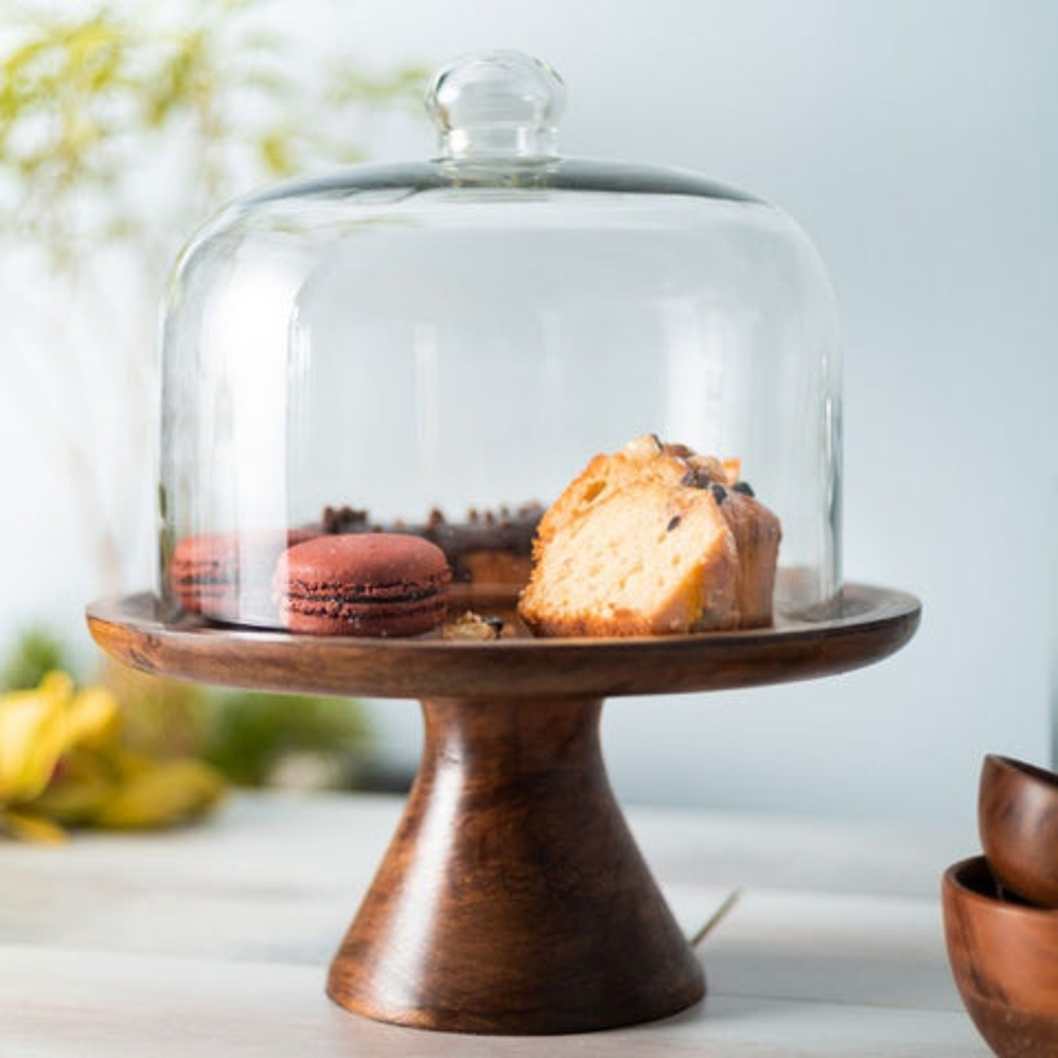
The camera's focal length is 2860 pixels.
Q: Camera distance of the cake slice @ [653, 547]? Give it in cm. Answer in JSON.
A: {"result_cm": 85.5}
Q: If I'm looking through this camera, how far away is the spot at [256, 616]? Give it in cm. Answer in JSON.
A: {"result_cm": 88.0}
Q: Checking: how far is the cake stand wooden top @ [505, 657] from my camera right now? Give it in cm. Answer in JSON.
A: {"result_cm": 80.4}
